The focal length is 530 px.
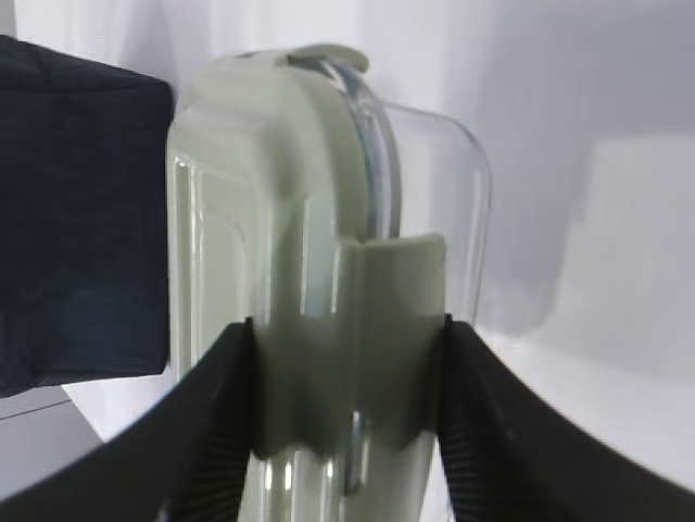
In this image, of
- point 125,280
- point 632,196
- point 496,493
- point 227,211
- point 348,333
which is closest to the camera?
point 496,493

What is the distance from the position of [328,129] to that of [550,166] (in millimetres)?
114

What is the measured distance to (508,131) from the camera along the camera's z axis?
196 millimetres

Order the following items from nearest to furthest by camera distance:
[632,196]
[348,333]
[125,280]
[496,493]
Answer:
[496,493] < [348,333] < [632,196] < [125,280]

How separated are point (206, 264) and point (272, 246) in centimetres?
4.5

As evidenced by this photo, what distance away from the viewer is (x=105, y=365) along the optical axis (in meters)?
0.410

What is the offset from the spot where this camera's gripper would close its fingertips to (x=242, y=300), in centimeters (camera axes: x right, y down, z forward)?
(-2.3, -1.2, 0.2)

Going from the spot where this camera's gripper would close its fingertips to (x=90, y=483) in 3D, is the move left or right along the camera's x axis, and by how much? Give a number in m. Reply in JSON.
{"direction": "left", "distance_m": 0.029}

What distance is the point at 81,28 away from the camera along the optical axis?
55.7 cm

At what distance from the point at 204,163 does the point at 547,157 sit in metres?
0.117

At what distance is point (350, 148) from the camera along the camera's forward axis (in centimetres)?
9.9

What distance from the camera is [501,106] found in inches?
7.76

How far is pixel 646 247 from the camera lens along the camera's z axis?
0.166 metres

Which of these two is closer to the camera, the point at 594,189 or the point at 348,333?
the point at 348,333

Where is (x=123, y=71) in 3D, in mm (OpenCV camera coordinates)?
(-162, -122, 384)

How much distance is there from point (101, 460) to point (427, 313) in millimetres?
59

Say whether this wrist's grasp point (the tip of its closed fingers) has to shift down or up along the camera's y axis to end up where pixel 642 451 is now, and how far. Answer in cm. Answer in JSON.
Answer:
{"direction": "down", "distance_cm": 4.2}

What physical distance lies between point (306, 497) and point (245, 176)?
0.218 feet

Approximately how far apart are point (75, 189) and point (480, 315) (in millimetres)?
276

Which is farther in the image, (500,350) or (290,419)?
(500,350)

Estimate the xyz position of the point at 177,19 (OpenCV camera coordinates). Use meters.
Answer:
(-0.125, -0.161, 0.388)

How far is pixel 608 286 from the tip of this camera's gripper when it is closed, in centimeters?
10.2

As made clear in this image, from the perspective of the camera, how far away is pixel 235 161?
11.7 centimetres

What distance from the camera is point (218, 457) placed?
79 millimetres

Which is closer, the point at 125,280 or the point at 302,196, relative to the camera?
the point at 302,196

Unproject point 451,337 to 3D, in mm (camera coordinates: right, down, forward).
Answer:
(20, 19, 105)

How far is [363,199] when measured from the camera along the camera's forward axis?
97 mm
